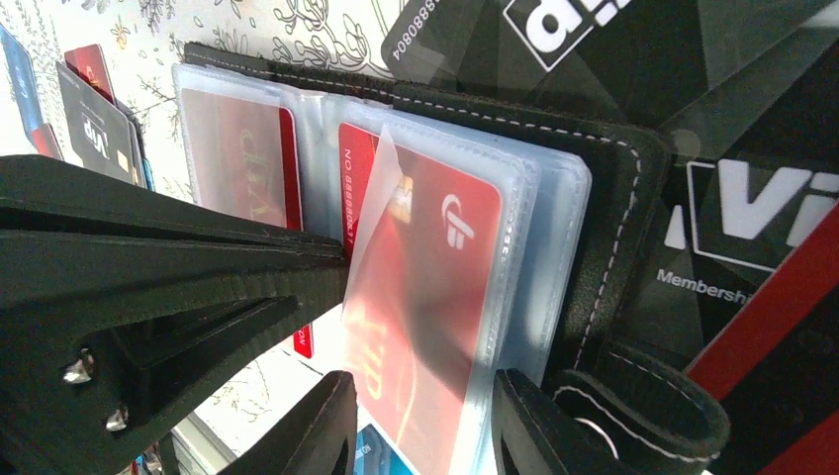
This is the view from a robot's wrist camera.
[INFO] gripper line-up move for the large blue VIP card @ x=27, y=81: left: 0.277 m; up: 0.047 m
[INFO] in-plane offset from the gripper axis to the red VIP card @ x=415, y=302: left: 0.004 m; up: 0.016 m
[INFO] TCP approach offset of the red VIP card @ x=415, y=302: 0.012 m
